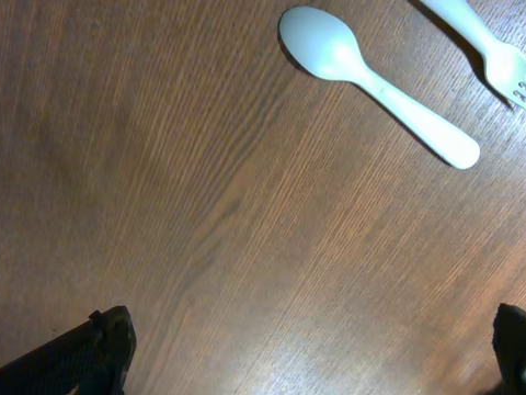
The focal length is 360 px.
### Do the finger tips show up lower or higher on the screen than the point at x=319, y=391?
higher

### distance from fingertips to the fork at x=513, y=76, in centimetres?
21.8

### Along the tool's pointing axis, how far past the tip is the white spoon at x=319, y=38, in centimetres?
15.6

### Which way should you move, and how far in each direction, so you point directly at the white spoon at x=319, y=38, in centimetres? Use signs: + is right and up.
0.8, 6.9

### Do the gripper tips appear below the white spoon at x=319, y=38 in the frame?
yes

